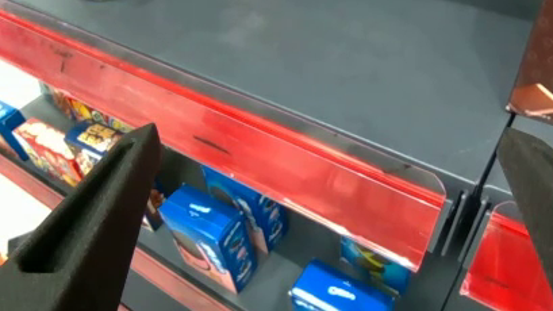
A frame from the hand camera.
> The point at (14, 54) is how far from the camera? A rough figure will do. Reply in plain English.
About 36 centimeters from the camera.
> The point at (532, 93) is how far from the camera? A rough figure will do. Reply in plain English.
About 19 centimeters from the camera.
> The point at (394, 7) is how far from the camera? A rough figure will do. Reply in plain English.
About 28 centimeters from the camera.
> The point at (88, 145) is how far from the camera? A rough figure will do. Reply in plain English.
About 60 centimeters from the camera.
